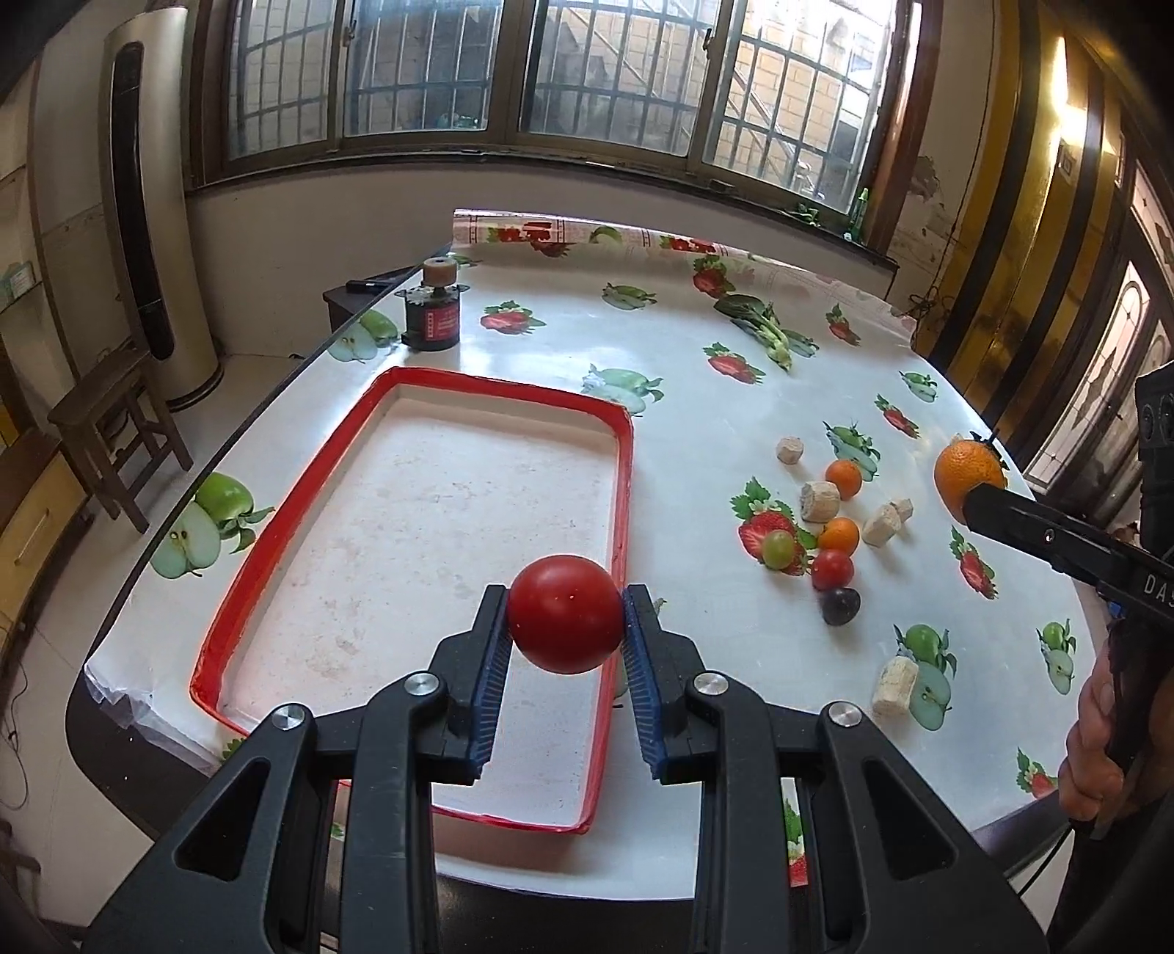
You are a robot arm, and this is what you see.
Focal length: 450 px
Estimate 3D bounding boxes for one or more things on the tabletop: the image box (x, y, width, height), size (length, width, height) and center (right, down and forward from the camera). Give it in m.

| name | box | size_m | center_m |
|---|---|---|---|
| dark purple grape | [819, 587, 42, 40] | [0.029, 0.019, 0.023] | [0.173, 0.091, 0.266] |
| green grape | [762, 530, 36, 41] | [0.025, 0.019, 0.021] | [0.134, 0.054, 0.296] |

